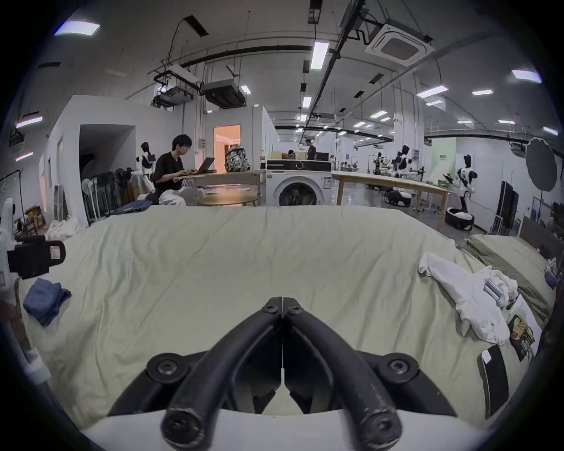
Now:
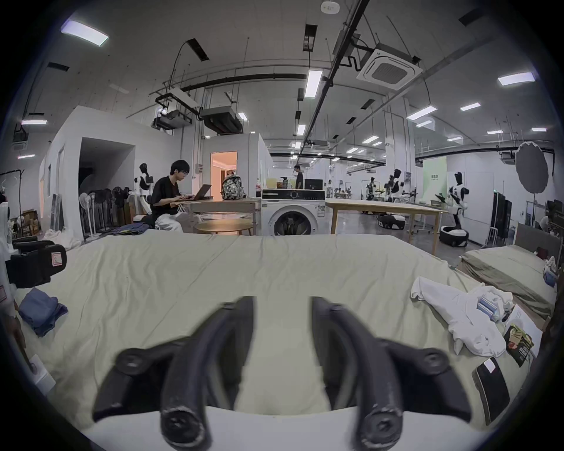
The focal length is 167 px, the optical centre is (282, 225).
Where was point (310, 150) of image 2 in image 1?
[316, 123]
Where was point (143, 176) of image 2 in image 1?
[144, 155]
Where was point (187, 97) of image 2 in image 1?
[187, 72]
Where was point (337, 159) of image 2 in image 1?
[344, 133]
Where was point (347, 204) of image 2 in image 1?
[353, 176]
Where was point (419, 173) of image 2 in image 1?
[427, 152]
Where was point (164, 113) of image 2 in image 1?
[163, 90]
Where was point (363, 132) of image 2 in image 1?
[371, 107]
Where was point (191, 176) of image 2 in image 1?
[193, 152]
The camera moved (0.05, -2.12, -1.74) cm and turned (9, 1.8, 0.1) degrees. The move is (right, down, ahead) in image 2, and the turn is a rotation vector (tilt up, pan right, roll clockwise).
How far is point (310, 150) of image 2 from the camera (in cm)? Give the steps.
Match in image 1: (316, 123)
Lens distortion: too large to triangulate
Estimated depth ≈ 827.4 cm
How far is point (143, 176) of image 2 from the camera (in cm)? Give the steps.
Match in image 1: (144, 155)
Lens distortion: too large to triangulate
Estimated depth ≈ 281.5 cm
